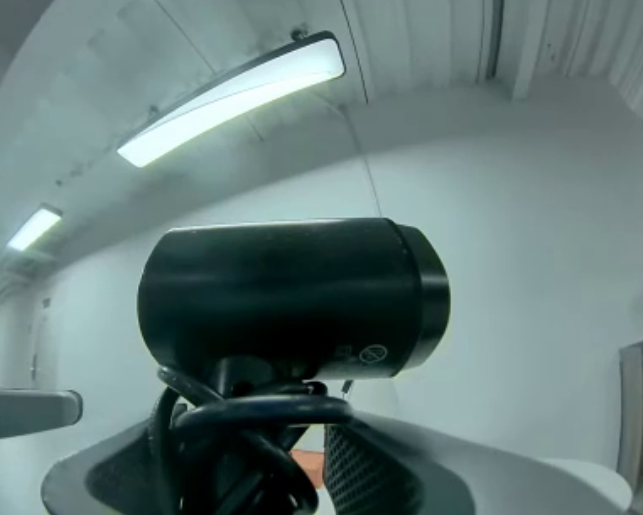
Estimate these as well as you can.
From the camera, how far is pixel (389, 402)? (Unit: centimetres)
Along the camera's viewing axis, pixel (389, 402) is 82.9 cm out.
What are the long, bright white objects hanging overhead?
They are ceiling light fixtures.
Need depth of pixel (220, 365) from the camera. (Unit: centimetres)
Measured from the camera, pixel (220, 365) is 8.8 cm away.
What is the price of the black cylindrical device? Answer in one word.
Unknown
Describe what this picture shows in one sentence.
A wide-angle upward view shows a black cylindrical device with a dark cable bundled beneath it, in a room with white walls and bright ceiling lights.
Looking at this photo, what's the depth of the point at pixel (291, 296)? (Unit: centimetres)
Relative to the camera, the point at pixel (291, 296) sits at a depth of 9.3 cm.
